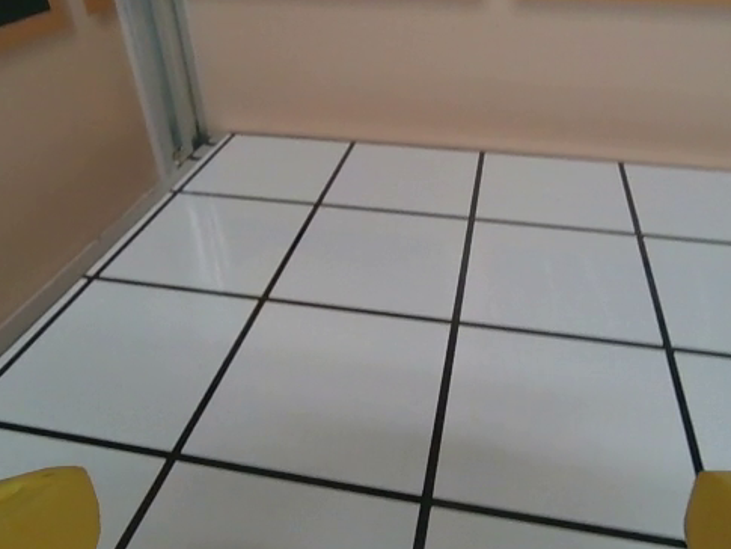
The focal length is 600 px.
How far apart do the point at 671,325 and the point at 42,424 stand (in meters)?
0.29

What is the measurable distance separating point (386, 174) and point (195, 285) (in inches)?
6.47

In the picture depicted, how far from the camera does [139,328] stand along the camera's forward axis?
29.6 cm

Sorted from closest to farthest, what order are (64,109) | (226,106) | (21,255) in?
(21,255) → (64,109) → (226,106)

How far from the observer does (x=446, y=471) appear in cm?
22.3

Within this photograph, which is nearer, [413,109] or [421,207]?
[421,207]

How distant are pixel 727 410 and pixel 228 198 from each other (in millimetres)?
310

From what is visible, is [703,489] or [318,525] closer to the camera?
[703,489]

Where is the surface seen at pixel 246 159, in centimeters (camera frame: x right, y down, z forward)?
(-8.9, -8.6, 44.9)

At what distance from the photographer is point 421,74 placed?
46.5 cm

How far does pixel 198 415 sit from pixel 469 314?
5.36 inches

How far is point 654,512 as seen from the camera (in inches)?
8.12

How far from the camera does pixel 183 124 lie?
0.52m

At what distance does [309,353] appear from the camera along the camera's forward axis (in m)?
0.28

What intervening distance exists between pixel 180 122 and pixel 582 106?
1.080ft

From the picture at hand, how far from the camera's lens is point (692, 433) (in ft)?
0.76

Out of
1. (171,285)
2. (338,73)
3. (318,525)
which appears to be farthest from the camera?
(338,73)

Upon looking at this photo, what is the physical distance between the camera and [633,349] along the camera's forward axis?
27.3cm

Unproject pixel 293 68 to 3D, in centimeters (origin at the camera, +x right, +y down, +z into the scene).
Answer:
(-5.9, -16.7, 48.7)

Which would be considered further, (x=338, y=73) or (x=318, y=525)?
(x=338, y=73)

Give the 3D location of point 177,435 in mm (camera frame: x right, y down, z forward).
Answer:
(-76, 65, 242)

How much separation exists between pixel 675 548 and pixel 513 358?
0.10 meters

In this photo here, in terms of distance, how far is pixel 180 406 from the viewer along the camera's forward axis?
254 millimetres
